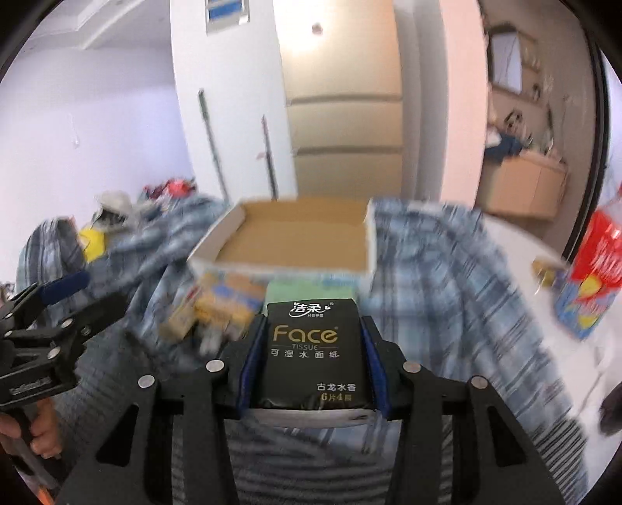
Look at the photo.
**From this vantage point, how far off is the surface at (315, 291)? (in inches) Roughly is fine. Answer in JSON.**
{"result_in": 10}

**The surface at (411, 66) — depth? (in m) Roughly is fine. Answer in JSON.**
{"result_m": 1.04}

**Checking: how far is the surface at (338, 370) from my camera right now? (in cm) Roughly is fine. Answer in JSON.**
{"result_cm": 9}

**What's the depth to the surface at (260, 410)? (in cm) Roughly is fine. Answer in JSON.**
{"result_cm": 7}

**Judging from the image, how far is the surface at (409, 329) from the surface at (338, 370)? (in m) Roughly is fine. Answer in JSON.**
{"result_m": 0.18}

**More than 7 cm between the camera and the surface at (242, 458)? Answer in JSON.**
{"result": true}

